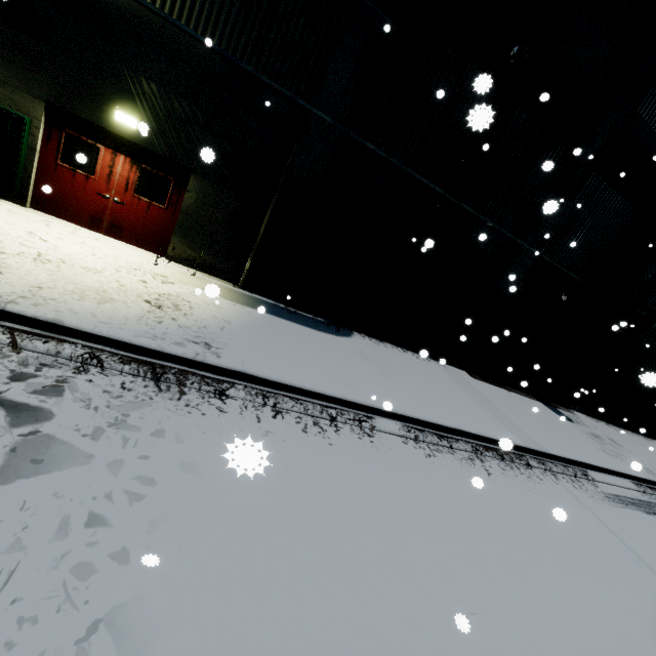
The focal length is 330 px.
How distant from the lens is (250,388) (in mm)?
5383

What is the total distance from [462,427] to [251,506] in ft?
17.9

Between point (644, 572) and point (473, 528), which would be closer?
point (473, 528)

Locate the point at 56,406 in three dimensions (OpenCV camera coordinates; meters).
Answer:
(-2.94, 0.85, 3.56)

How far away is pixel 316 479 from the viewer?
4316 millimetres

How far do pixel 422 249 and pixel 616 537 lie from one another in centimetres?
705

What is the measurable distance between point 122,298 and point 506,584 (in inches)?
282

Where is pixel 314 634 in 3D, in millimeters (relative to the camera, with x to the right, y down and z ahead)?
(-114, 2537, 2711)

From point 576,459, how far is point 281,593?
9669 mm

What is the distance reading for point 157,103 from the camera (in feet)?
24.1

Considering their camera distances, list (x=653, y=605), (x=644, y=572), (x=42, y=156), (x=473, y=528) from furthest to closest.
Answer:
(x=42, y=156) → (x=644, y=572) → (x=653, y=605) → (x=473, y=528)

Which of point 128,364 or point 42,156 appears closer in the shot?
point 128,364

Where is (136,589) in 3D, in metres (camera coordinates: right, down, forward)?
(-1.43, 1.96, 2.45)

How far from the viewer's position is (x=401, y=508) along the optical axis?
4.55 metres

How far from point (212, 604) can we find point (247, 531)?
68 centimetres

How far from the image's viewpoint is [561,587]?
4.57 m

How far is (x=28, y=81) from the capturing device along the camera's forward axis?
6711mm

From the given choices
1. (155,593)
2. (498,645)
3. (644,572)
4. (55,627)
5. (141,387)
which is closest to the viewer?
(55,627)

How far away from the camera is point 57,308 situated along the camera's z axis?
15.4 ft

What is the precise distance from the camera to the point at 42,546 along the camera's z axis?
2.44m

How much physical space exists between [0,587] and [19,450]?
1209mm

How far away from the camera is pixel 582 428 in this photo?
13.0 m
